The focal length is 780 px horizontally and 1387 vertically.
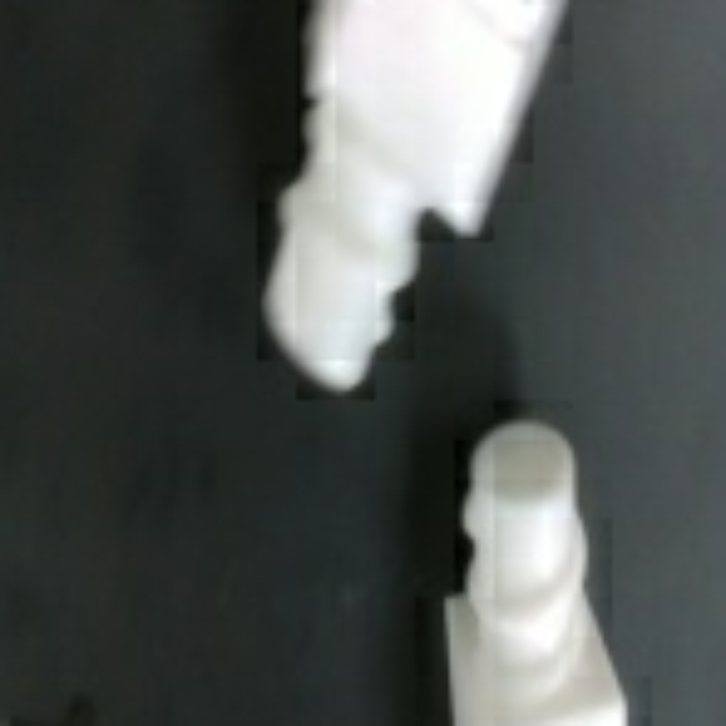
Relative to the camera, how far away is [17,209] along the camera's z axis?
0.493ft

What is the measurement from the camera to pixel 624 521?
177mm

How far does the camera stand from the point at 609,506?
0.176 m

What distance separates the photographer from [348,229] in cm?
13.3

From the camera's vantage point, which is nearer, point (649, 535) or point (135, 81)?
point (135, 81)

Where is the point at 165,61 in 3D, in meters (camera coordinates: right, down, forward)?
(-0.037, -0.032, 0.147)

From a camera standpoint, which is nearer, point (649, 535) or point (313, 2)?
point (313, 2)

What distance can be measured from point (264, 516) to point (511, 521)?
5.4 cm

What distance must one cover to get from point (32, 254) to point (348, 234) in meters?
0.064

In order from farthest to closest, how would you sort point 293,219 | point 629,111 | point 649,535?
1. point 649,535
2. point 629,111
3. point 293,219

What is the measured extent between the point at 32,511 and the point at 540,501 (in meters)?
0.103

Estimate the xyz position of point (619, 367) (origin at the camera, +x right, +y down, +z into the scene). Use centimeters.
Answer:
(5.6, 0.1, 16.9)

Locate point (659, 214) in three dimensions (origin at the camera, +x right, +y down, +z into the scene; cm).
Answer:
(6.2, -1.8, 16.3)

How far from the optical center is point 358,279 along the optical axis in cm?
13.5

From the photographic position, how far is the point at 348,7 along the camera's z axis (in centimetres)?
12.0

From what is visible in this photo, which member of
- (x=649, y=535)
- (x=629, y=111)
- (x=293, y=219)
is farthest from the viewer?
(x=649, y=535)

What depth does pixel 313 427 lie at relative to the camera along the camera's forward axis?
0.166 meters

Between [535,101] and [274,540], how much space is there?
2.99 inches

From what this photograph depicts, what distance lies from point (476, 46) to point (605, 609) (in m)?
0.093

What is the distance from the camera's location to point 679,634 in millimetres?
185

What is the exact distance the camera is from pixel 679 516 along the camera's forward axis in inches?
7.03

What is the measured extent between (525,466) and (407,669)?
44 millimetres
